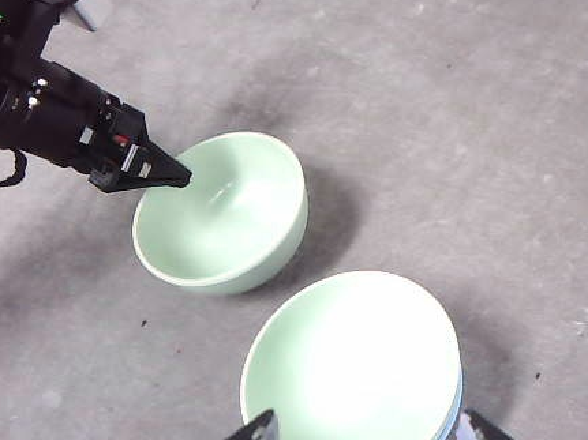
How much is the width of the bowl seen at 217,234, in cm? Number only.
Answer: 12.8
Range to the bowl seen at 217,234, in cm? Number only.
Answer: 50.1
